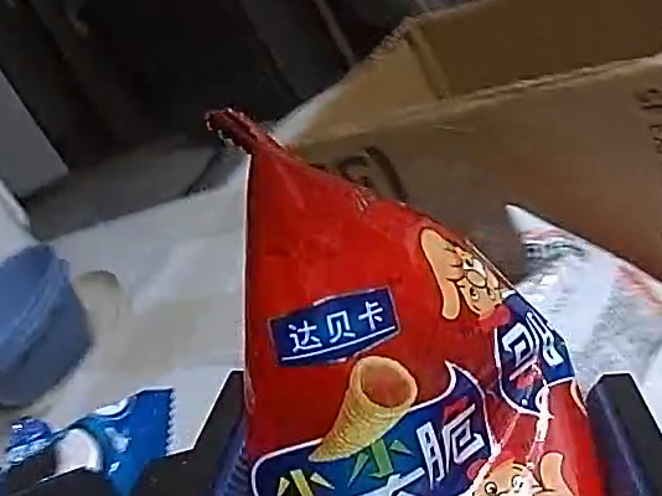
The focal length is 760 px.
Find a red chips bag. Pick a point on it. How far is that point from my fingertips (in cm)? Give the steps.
Where the fingertips would meet: at (432, 415), depth ≈ 12.9 cm
Red chips bag: at (425, 469), depth ≈ 9.9 cm
Forward = object depth - fingertip depth = 9.9 - 12.9 = -3.0 cm
Right of the fingertips ≈ -0.1 cm
Down from the fingertips ≈ -0.1 cm
Straight-line distance = √(forward² + right² + down²) = √((-3.0)² + (-0.1)² + (-0.1)²) = 3.0 cm
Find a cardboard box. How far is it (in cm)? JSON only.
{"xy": [583, 99], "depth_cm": 29.0}
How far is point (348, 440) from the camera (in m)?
0.10
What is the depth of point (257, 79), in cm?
232.3
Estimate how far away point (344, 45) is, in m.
2.28
